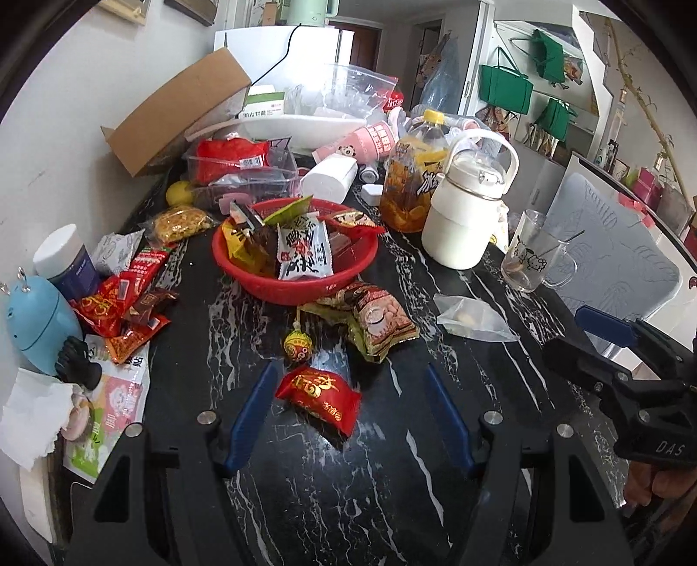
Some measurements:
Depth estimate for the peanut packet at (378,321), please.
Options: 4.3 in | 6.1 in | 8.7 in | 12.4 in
8.7 in
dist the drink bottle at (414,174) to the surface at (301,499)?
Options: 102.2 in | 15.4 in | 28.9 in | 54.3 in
15.4 in
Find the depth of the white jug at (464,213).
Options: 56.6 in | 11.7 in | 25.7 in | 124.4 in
11.7 in
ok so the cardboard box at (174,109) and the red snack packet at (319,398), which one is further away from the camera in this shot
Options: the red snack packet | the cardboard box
the cardboard box
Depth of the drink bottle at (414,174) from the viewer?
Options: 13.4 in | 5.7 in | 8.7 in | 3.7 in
13.4 in
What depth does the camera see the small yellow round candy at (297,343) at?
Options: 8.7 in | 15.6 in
8.7 in
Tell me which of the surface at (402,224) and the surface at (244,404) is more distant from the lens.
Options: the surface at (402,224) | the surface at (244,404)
the surface at (402,224)
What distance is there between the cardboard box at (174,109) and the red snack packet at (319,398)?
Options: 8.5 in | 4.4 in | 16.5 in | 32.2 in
16.5 in
